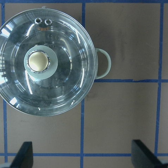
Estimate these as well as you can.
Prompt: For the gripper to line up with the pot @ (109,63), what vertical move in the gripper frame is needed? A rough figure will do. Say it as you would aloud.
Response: Up by eighty-six millimetres

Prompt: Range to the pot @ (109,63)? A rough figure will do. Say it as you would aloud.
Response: Three hundred sixty-six millimetres

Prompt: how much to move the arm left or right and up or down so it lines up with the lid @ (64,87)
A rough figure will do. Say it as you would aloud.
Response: Left by twenty-three millimetres, up by twenty-two millimetres

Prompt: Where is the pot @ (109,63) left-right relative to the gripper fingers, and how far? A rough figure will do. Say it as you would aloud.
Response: Right by seventy-nine millimetres

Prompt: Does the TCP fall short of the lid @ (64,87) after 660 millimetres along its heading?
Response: Nope

